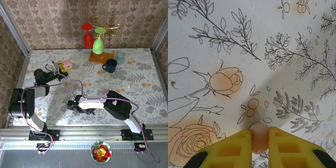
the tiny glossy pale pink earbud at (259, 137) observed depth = 3.4 inches
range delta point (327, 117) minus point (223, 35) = 4.2 inches
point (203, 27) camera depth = 2.4 inches
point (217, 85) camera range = 2.9 inches
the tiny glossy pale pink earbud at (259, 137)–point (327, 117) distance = 5.1 inches
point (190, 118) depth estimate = 2.8 inches
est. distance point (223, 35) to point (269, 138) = 2.3 inches
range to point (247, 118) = 3.6 inches
